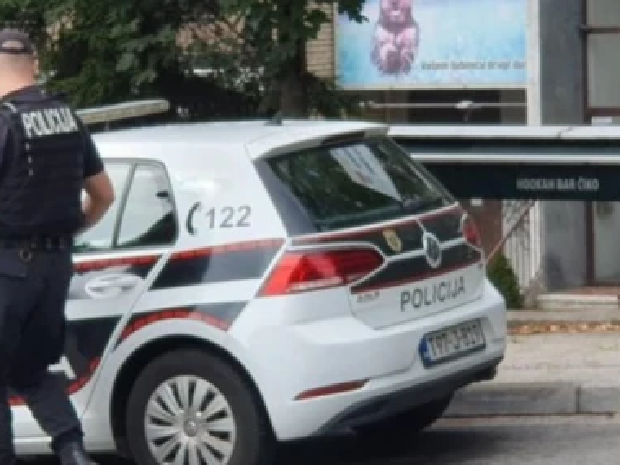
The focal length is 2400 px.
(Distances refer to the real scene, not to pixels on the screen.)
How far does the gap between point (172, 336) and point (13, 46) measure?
1317 mm

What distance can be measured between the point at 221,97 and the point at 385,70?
3545mm

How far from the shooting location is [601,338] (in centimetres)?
1349

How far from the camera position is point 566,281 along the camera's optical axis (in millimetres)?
21444

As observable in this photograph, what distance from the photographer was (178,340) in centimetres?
953

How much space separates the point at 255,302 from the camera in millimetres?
9370

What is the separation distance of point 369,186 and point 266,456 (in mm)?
1270

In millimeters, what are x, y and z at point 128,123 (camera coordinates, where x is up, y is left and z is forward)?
(743, 1235, 16270)

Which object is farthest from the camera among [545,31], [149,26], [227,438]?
[545,31]

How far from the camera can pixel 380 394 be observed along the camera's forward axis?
9.51 meters

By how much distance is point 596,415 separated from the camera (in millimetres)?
11303

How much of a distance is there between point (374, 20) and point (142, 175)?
12.4 metres

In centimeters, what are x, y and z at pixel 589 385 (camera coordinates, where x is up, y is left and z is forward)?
(-73, -132, 1137)

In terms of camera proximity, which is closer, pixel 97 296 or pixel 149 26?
pixel 97 296

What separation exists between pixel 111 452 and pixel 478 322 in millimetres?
1656

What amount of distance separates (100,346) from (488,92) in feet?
41.7

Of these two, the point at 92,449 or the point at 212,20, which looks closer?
the point at 92,449

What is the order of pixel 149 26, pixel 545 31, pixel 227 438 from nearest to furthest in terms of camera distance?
pixel 227 438 < pixel 149 26 < pixel 545 31

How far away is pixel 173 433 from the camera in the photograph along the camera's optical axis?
31.2ft

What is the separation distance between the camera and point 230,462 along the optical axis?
946 centimetres

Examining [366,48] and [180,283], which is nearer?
[180,283]

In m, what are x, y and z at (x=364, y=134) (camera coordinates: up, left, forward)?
(0.42, -0.23, 10.30)

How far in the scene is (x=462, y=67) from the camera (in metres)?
21.9
